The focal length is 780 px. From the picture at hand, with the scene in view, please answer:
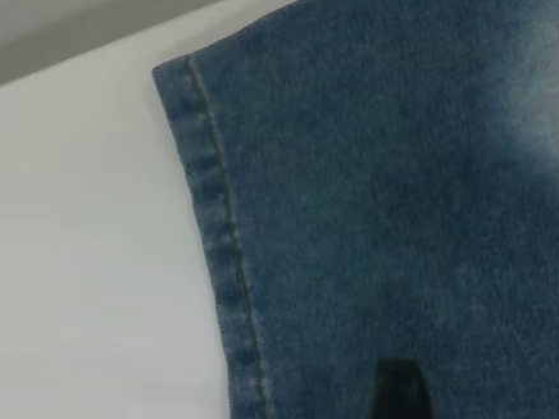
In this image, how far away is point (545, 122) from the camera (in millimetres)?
253

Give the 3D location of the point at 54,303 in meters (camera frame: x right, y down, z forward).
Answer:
(-0.089, 0.037, 0.315)

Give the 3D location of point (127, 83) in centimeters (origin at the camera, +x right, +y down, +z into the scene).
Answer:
(-6.0, -5.0, 31.8)

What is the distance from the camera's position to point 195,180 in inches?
11.69

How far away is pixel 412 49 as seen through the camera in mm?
269

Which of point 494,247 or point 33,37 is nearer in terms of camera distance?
point 494,247

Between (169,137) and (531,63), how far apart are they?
5.42 inches

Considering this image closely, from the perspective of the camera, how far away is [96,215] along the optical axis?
31.5 cm

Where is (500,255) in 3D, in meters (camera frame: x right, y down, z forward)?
(0.072, 0.015, 0.251)

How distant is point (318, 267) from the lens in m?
0.273

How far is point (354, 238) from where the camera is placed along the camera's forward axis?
268 mm

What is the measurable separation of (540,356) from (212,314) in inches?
4.77

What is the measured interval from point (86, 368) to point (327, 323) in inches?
4.03

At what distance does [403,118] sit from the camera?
0.875 ft

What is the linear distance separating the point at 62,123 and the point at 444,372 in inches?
7.08

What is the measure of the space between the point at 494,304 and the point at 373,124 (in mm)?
73

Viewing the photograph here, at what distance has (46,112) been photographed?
0.325 metres

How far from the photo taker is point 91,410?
0.307 m

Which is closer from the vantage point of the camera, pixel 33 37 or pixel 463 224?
pixel 463 224

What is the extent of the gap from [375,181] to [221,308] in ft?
0.251
